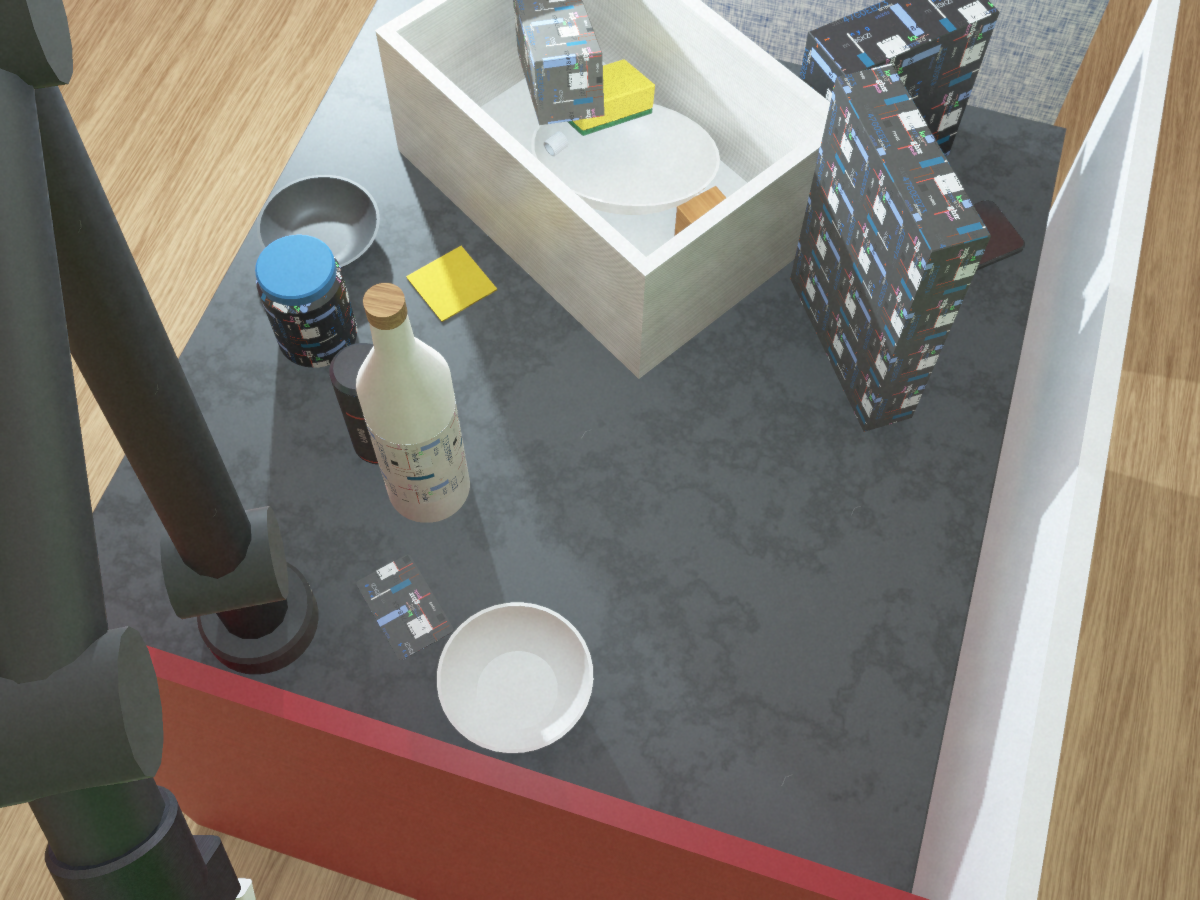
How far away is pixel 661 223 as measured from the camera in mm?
1364

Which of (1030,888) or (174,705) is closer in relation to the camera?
(1030,888)

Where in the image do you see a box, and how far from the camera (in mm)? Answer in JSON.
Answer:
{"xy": [884, 246], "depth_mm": 1085}

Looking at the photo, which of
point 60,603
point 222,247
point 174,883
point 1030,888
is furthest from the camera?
point 222,247

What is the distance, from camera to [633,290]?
3.825 feet

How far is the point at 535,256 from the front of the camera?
50.95 inches

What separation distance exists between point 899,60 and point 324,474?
25.73 inches

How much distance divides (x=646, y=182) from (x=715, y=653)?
506mm

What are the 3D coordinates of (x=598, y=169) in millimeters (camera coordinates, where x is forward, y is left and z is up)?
(1377, 2, 292)

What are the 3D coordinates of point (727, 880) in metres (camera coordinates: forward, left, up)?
(0.993, -0.096, -0.323)

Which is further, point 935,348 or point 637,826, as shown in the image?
point 935,348

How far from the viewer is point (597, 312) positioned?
125.9cm

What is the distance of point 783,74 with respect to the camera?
123.8 cm

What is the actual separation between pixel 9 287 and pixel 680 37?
85.9 centimetres

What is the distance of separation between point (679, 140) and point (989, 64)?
1.481 ft

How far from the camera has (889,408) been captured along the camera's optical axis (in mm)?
1225

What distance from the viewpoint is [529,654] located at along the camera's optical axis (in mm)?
1143

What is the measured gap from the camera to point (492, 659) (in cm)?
114.0
